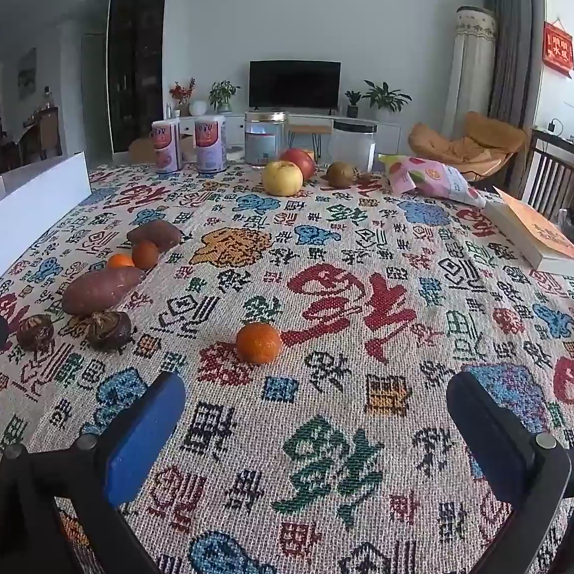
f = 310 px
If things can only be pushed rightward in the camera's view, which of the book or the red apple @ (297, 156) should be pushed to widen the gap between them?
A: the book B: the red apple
A
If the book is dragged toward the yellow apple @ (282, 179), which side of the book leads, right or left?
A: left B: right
A
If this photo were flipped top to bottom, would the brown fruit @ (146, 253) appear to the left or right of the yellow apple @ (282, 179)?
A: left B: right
A
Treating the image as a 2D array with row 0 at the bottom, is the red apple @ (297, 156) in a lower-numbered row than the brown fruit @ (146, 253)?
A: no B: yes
A
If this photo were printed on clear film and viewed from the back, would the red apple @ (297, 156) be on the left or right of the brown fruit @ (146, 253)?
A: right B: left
B
